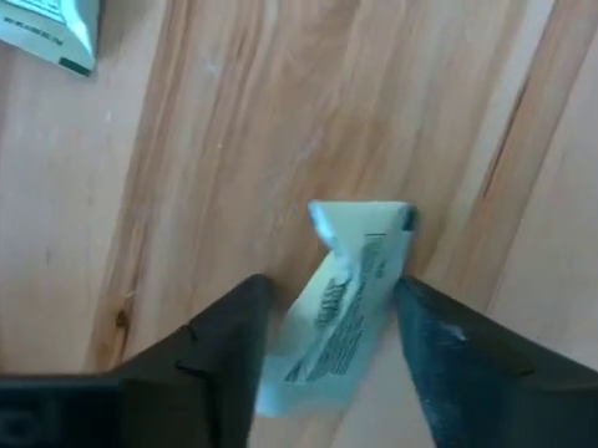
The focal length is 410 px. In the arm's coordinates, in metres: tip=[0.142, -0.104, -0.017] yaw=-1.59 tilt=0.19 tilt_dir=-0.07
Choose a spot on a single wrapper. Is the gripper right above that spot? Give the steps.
Single wrapper: pixel (343, 299)
Spot straight below the gripper: (338, 298)
Offset right in the picture ≈ -0.001 m
Offset up in the picture ≈ 0.005 m
Picture right, in the arm's axes = (cos(yaw), sin(yaw)) = (cos(-1.59), sin(-1.59)) = (-0.019, -1.000)
Picture up, in the arm's axes = (-sin(yaw), cos(yaw)) = (1.000, -0.019)
Move = offset right × picture right + offset up × picture up = -0.001 × (-0.019, -1.000) + 0.005 × (1.000, -0.019) = (0.005, 0.001) m
New position = tip + move = (0.142, -0.104) + (0.005, 0.001) = (0.147, -0.103) m
Distance to move = √(0.005² + 0.001²) = 0.005 m
Lined up (within 0.02 m)? 0.005 < 0.02, so yes
